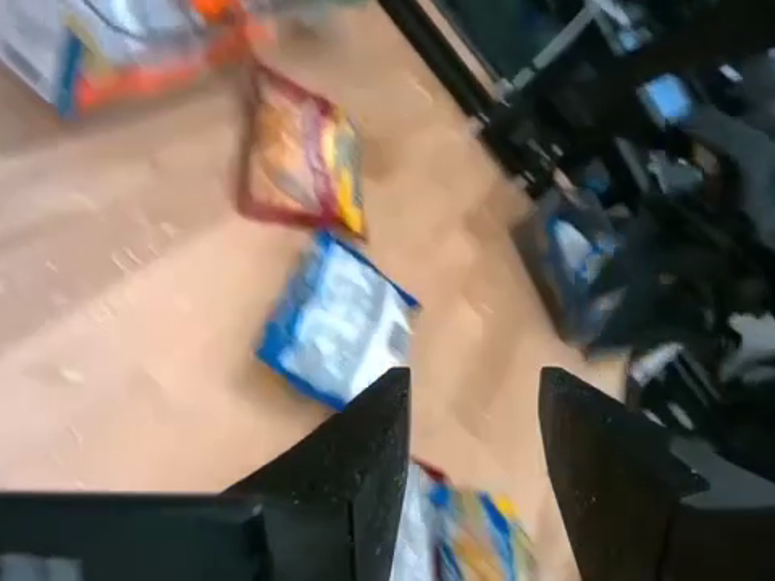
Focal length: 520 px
How far do I shift left or right to line up with the red-and-yellow packet at (304, 160)?
A) 112mm to the right
B) 112mm to the left
B
How far do I shift left or right to line up with the blue-and-white packet at (336, 320)?
A) 74mm to the left
B) 74mm to the right
A
How far must the jaws travel forward to reach the level of the red-and-yellow packet at (304, 160)?
A) 352mm
B) 561mm
C) 221mm
D) 894mm
A
how much further forward from the jaw tips to the blue-and-white packet at (336, 320)
A) 249mm
B) 748mm
C) 518mm
D) 359mm
A
